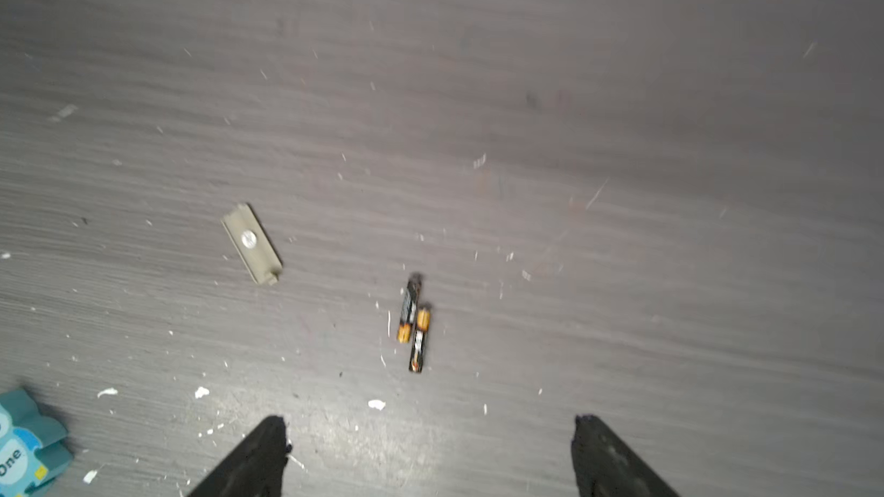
Operator: If I put my fingers on the left side of the blue owl card at [12, 446], from the camera's view, are they between the blue owl card at [12, 446] and the battery at [425, 309]?
Robot: no
Operator: Reading the objects left to right like words in a sentence, does the blue owl card at [12, 446] come before or after the battery at [425, 309]?
Robot: before
